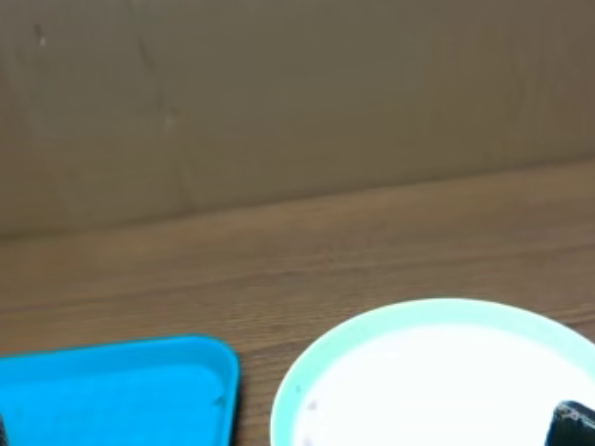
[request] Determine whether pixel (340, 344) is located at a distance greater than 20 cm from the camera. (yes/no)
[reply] Yes
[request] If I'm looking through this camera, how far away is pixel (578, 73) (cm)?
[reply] Around 54.7 cm
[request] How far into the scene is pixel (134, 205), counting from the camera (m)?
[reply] Around 0.652 m
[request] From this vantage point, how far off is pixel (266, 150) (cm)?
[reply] Around 60.7 cm
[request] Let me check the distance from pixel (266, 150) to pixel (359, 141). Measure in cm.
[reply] Around 10.0 cm
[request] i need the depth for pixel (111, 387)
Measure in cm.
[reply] Around 39.4 cm
